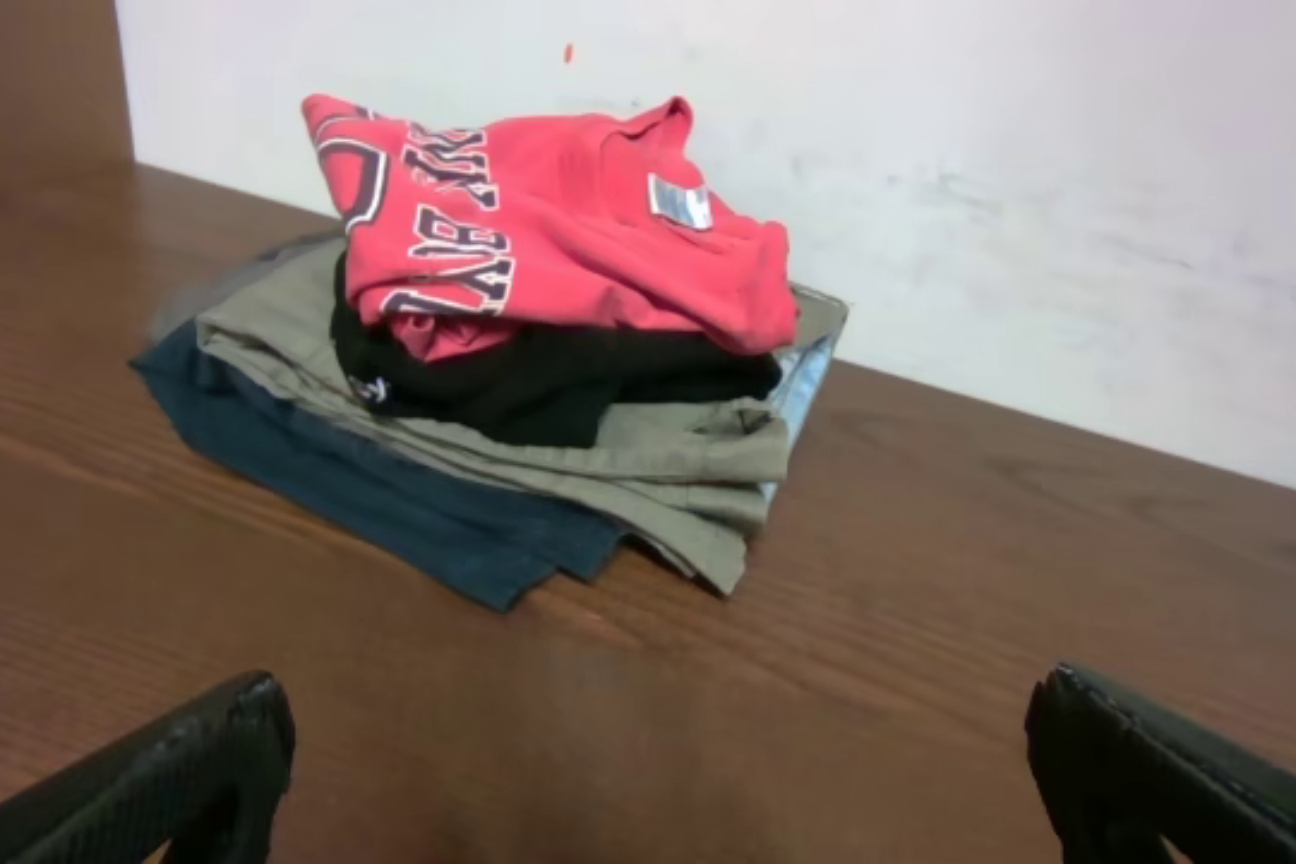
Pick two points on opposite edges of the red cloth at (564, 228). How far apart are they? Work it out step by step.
Actual span ≈ 21.9 cm
Edges: (346, 228), (781, 228)
Span in the image = 781 - 346 = 435 px
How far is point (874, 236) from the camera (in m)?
0.557
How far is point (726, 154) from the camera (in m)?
0.547
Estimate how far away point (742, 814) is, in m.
0.268
